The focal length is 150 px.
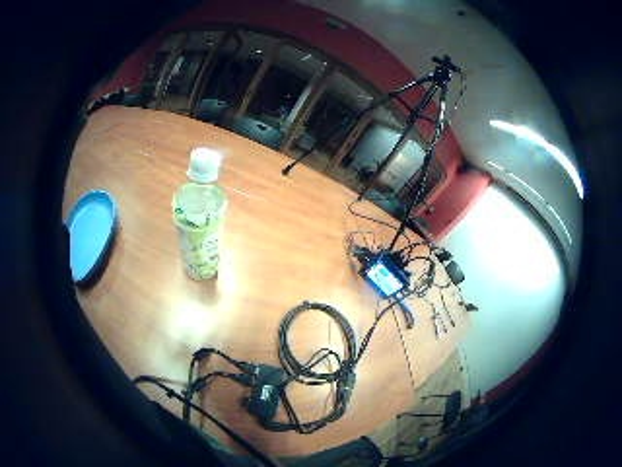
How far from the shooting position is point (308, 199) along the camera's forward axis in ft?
2.07

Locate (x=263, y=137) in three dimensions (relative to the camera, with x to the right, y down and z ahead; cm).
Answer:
(-41.6, -70.2, 102.4)

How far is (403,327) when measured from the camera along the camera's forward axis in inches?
14.77

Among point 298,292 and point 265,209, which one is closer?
point 298,292

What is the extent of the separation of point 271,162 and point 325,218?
440mm

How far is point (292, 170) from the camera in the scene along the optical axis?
0.80 m

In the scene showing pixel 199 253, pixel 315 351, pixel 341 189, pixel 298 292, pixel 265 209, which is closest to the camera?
pixel 199 253

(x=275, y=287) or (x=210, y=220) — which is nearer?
(x=210, y=220)

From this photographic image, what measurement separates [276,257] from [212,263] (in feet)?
0.52

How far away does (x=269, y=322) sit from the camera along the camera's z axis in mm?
226

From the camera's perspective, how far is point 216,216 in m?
0.15

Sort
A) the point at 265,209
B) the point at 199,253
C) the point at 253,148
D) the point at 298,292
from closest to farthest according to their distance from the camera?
the point at 199,253 < the point at 298,292 < the point at 265,209 < the point at 253,148

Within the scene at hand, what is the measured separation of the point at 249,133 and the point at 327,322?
1296 millimetres

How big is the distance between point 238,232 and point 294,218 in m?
0.20

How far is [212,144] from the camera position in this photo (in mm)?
554

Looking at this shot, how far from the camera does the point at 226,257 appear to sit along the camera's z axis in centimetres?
27.1

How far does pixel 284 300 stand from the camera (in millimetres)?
274

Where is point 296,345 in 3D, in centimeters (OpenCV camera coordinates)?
(-3.5, 21.9, 21.7)

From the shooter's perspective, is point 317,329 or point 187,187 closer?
point 187,187

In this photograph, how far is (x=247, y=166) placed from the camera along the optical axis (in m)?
0.58

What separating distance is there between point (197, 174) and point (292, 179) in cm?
61.8

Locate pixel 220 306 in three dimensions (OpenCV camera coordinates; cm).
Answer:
(-16.1, 13.9, 20.0)

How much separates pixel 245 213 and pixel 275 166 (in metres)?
0.43
